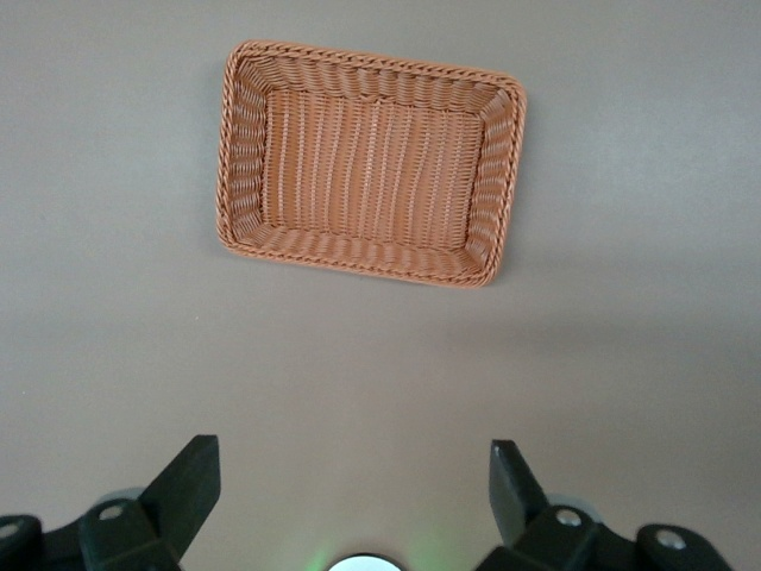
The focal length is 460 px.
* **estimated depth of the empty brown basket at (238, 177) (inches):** 22
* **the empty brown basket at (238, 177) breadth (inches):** 10
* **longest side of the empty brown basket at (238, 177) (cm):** 34
